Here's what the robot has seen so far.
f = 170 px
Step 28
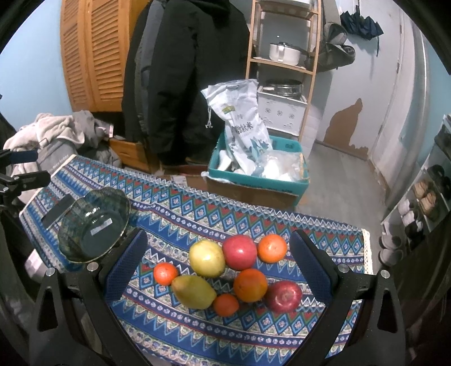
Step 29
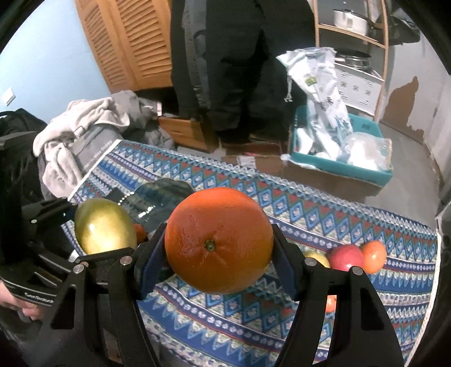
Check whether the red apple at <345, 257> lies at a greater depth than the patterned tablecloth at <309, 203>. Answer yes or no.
no

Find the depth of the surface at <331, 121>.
roughly 40.0 centimeters

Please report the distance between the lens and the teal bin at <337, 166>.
roughly 39.2 centimeters

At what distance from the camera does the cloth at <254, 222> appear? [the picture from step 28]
roughly 39.8 centimeters

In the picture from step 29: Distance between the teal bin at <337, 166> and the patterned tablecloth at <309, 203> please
roughly 18.5 centimeters

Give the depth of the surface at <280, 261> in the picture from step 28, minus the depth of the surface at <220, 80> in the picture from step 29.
-11.2 centimeters

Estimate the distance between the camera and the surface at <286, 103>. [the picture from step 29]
roughly 49.1 centimeters

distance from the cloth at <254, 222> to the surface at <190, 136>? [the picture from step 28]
roughly 48.4 centimeters

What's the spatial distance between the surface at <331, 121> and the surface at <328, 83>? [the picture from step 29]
roughly 14.3 centimeters

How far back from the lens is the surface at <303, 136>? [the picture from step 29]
roughly 50.2 centimeters

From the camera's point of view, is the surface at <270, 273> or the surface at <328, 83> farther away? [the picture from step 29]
the surface at <328, 83>

